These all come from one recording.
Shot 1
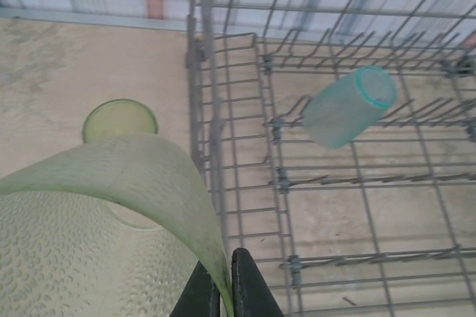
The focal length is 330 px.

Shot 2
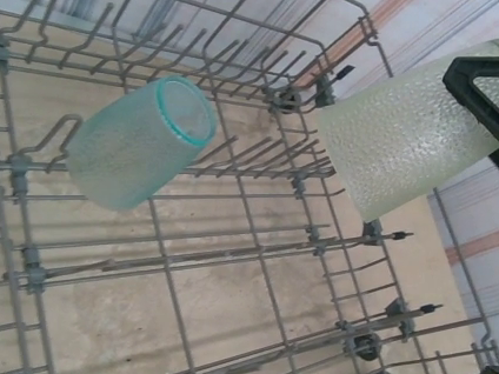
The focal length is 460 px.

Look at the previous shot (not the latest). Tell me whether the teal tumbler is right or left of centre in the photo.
Right.
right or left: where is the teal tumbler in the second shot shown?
Left.
